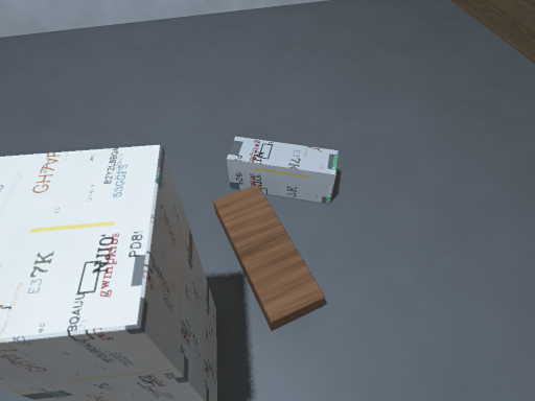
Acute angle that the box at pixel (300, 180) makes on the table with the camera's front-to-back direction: 78 deg
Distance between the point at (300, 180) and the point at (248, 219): 0.059 m
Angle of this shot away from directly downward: 38 deg
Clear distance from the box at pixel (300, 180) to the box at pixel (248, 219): 0.005 m
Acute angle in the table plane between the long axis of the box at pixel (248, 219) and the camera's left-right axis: 65 deg
